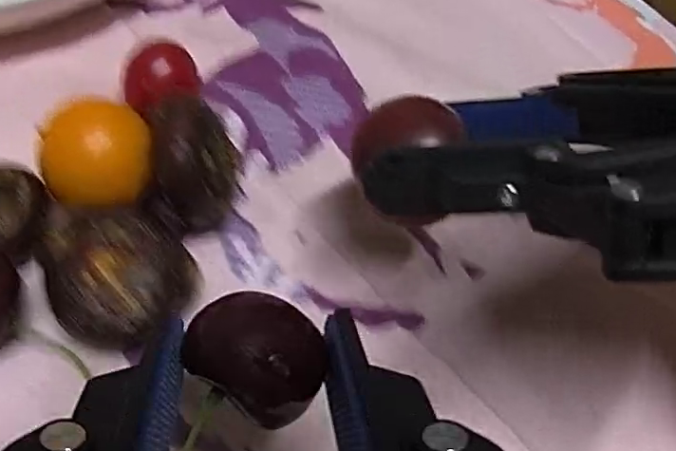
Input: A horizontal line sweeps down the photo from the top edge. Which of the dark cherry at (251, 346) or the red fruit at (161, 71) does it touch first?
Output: The red fruit.
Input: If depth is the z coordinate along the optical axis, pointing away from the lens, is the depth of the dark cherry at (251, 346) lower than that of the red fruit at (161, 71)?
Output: Yes.
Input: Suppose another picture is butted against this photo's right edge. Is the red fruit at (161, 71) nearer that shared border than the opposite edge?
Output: No.
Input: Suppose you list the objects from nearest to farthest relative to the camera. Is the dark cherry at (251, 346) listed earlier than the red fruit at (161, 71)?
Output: Yes.
